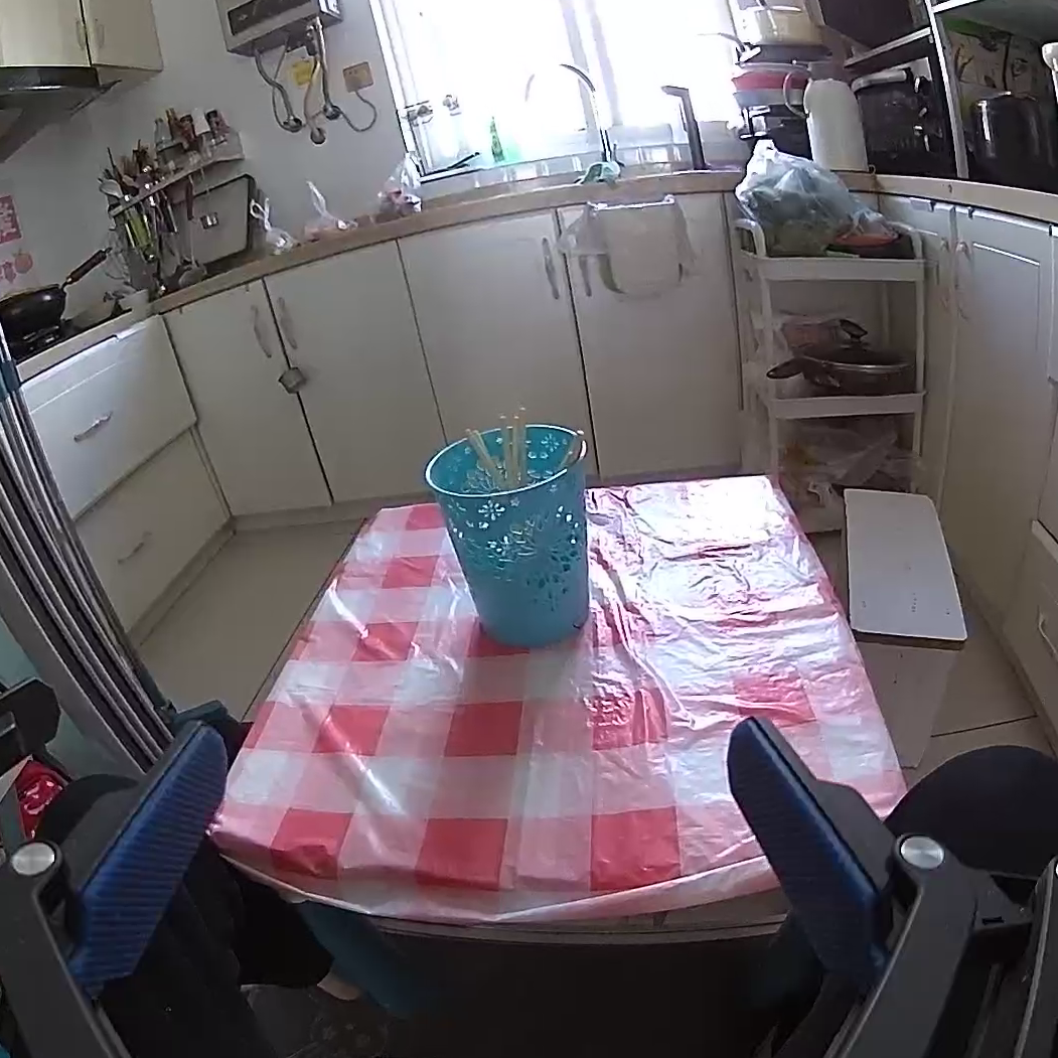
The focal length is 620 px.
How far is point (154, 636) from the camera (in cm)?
151.1
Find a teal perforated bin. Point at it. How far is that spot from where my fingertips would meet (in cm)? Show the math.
Where the fingertips would meet: pixel (482, 729), depth ≈ 12.9 cm
Teal perforated bin: pixel (519, 541), depth ≈ 43.8 cm
Ahead = object depth - fingertip depth = 43.8 - 12.9 = 30.9 cm
Right of the fingertips ≈ 2.9 cm
Down from the fingertips ≈ -4.8 cm
Total distance = sqrt(ahead^2 + right^2 + down^2) = sqrt(30.9^2 + 2.9^2 + (-4.8)^2) = 31.4 cm
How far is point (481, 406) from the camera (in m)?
1.563
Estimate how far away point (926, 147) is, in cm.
82.0
